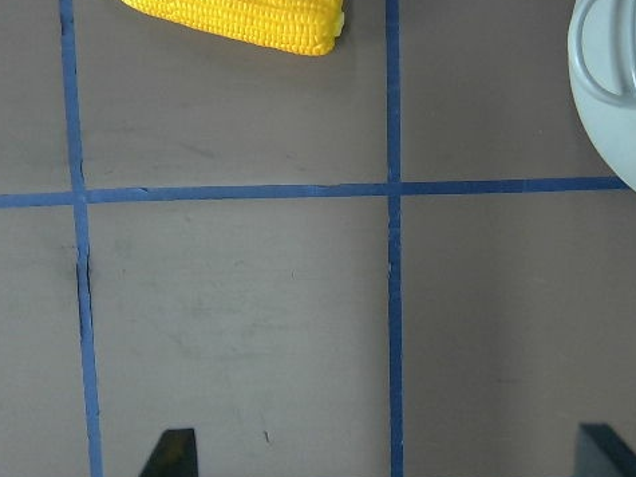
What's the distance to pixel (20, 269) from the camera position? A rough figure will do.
48 centimetres
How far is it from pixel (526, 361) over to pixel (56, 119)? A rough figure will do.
40 centimetres
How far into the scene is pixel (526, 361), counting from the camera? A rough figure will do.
48 centimetres
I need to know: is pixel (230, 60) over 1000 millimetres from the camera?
no
